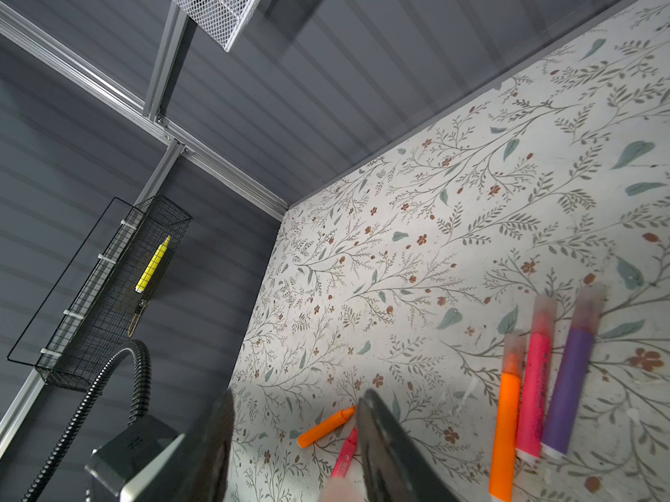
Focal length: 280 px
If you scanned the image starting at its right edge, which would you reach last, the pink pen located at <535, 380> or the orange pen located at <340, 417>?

the orange pen

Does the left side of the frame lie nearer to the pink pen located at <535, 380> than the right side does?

no

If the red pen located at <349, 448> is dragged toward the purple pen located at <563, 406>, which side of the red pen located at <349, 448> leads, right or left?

right

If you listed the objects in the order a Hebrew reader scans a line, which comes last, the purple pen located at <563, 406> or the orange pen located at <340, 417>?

the orange pen

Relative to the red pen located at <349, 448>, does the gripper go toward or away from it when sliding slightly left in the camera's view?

away from

